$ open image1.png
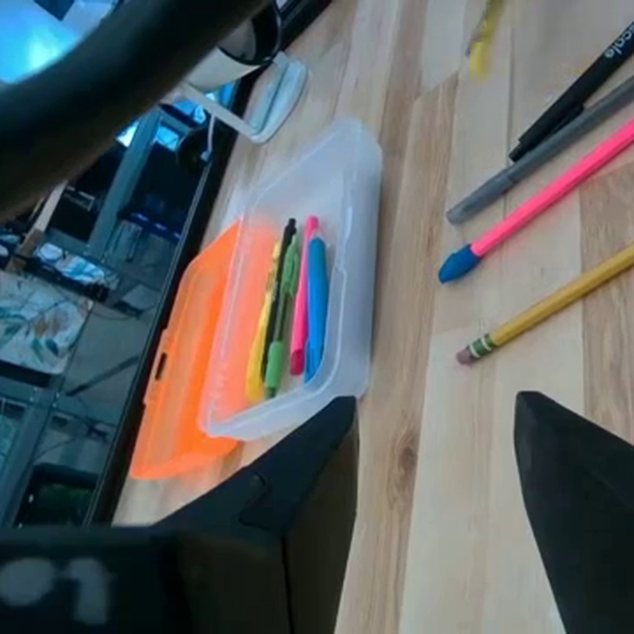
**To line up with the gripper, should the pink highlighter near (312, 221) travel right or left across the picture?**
Right.

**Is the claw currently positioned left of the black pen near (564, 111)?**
Yes.

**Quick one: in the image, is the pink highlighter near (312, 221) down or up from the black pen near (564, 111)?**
Down.

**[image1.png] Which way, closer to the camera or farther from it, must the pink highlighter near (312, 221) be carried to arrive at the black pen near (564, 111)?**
Closer.

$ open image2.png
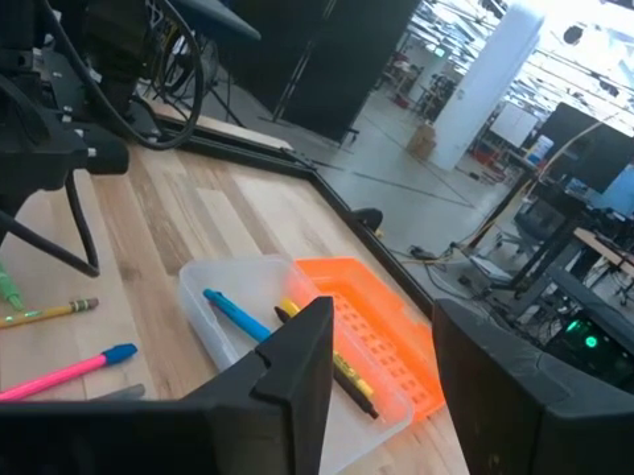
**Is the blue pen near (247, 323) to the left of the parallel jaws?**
Yes.

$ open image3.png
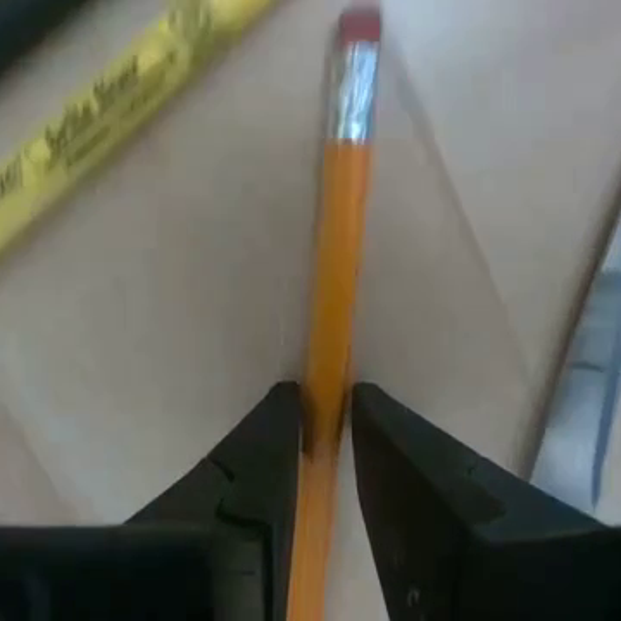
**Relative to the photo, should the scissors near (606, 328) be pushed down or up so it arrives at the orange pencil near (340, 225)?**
Up.

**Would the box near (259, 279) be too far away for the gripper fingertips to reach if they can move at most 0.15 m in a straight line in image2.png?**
Yes.

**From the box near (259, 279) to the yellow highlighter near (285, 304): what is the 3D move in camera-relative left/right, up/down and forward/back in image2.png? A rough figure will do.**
Right: 0.03 m, down: 0.03 m, forward: 0.00 m.

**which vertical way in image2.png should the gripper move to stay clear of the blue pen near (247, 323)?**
Up.

